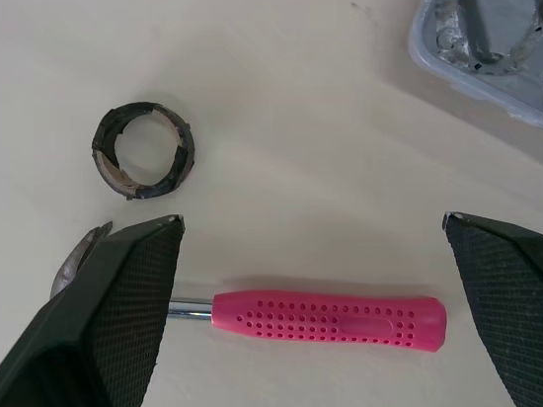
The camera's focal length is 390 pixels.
Tell me the distance between the camera and the pink hammer located at (327, 321). (Unit: millimetres) 175 mm.
Estimate how far from the lens point (106, 157) is. (Unit: millimetres) Depth: 182 mm.
What depth does the camera see point (164, 257) at? (Unit: millimetres) Around 91 mm.
Tell me the distance between the camera and point (395, 33). (Unit: millimetres) Its depth is about 165 mm.
Estimate the distance that separates point (164, 257) and the pink hammer located at (327, 321). (Unit: millimetres) It's about 106 mm.
Does point (90, 289) appear deeper in the image than point (467, 132)? Write 1 for yes and 0 for no. 0
what depth is point (426, 318) at
(Unit: millimetres) 165 mm or so.
